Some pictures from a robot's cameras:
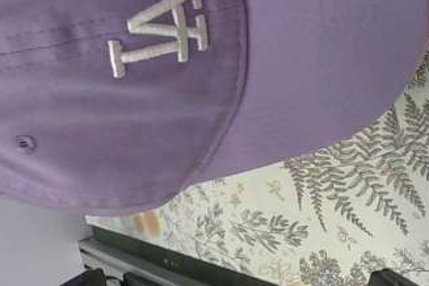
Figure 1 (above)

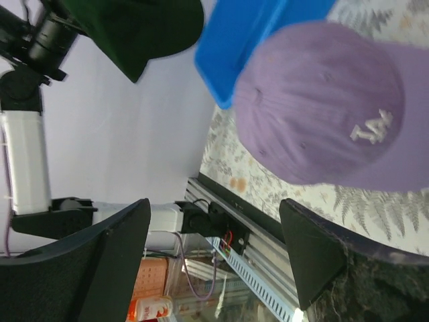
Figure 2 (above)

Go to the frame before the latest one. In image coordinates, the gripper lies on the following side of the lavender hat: right.
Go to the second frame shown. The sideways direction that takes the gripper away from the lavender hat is left.
